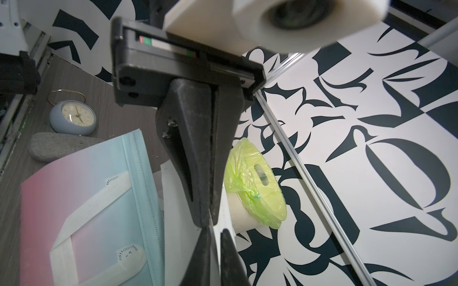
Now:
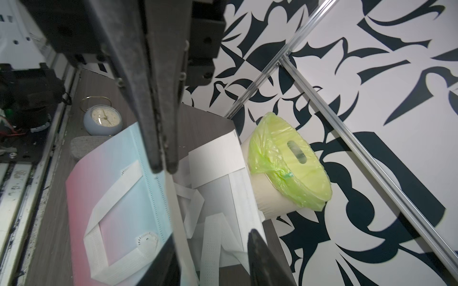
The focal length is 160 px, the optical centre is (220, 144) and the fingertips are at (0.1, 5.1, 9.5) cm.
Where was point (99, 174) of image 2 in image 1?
[77, 181]
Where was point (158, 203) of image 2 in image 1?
[146, 216]
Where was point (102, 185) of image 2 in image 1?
[80, 193]
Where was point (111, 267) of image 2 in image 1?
[84, 283]
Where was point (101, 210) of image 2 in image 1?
[77, 221]
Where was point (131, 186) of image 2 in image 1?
[116, 198]
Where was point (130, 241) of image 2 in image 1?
[110, 254]
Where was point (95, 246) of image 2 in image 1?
[63, 261]
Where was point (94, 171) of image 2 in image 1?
[69, 177]
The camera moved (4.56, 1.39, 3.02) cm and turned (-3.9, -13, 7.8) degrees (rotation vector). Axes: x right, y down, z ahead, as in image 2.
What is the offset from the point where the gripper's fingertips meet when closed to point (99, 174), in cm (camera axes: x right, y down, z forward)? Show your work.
Same point in image 1: (77, 181)
Lens distortion: small
With the camera's turn undone = (77, 181) rotated by (3.9, 13, -7.8) degrees = (138, 179)
Disparity in x = 138 - 99 = 39 px
Pixels from centre = 138 - 220 = -82 px
Depth = (focal length × move right - pixels from centre × move ahead) / disparity = (160 × 4.56 - (-82) × 3.02) / 39 = (729.6 - (-247.64)) / 39 = 977.24 / 39 = 25.1 cm
Right of the camera ≈ -19.0 cm
Down from the camera ≈ 4.4 cm
From the fingertips = (right, down, depth) - fingertips = (-19.0, 4.4, 25.1) - (0.1, 5.1, 9.5) = (-19.1, -0.7, 15.6) cm
Between the fingers? no
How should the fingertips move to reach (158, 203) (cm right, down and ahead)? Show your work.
Same point in image 1: (146, 216)
Lens distortion: small
With the camera's turn undone = (146, 216) rotated by (3.9, 13, -7.8) degrees = (196, 205)
Disparity in x = 196 - 158 = 38 px
Pixels from centre = 196 - 220 = -24 px
Depth = (focal length × move right - pixels from centre × move ahead) / disparity = (160 × 4.56 - (-24) × 3.02) / 38 = (729.6 - (-72.48)) / 38 = 802.08 / 38 = 21.1 cm
Right of the camera ≈ -8.2 cm
Down from the camera ≈ 7.2 cm
From the fingertips = (right, down, depth) - fingertips = (-8.2, 7.2, 21.1) - (0.1, 5.1, 9.5) = (-8.3, 2.1, 11.6) cm
Between the fingers? no
